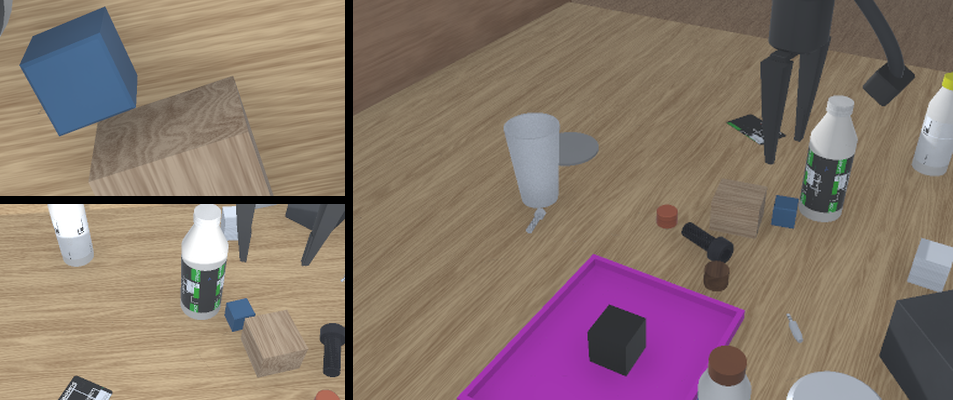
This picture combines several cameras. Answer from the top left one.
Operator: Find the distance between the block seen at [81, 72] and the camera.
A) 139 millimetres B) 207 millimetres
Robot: B) 207 millimetres
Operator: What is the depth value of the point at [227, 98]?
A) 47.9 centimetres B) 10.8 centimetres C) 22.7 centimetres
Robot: C) 22.7 centimetres
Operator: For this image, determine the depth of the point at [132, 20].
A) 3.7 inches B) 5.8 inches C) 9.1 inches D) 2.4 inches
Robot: C) 9.1 inches
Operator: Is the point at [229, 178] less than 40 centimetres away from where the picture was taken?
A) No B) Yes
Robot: B) Yes
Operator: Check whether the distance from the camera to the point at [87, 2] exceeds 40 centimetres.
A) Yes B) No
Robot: B) No
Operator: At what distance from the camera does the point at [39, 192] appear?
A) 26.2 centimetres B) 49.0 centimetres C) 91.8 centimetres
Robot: A) 26.2 centimetres
